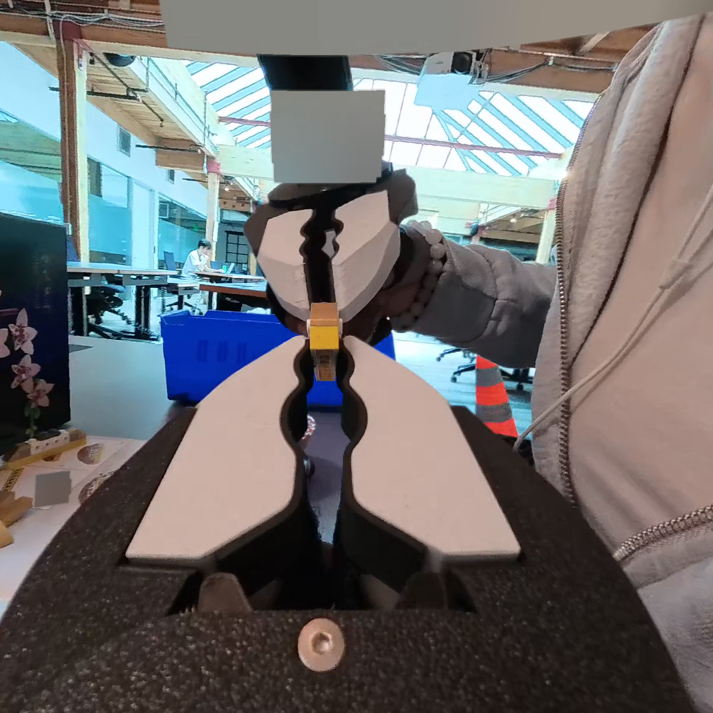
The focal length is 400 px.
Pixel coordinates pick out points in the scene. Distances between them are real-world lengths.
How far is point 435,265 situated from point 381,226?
124mm

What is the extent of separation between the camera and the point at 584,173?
0.708 ft

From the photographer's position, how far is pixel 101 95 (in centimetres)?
479.3

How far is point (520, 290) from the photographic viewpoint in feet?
1.046

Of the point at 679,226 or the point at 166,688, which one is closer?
the point at 166,688

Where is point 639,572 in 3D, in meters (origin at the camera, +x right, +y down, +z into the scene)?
(0.084, 0.065, 0.125)

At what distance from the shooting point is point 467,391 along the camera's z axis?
3787 mm

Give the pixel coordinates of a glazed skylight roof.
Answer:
[465,118]

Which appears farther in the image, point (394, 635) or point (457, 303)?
point (457, 303)

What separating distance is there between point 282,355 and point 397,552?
0.064 metres

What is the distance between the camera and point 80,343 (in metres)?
0.752

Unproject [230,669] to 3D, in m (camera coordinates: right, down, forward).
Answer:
(-0.015, 0.037, 0.045)

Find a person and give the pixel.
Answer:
(199,254)

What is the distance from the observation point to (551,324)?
0.229 meters

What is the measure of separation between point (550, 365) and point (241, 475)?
0.185 meters

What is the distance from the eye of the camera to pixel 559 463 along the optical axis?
0.185 meters

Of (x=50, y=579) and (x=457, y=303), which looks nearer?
(x=50, y=579)

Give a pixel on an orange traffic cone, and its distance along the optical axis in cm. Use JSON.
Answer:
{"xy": [493, 399], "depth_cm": 138.1}

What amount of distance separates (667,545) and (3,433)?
0.410 meters

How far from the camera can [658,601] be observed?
0.368ft
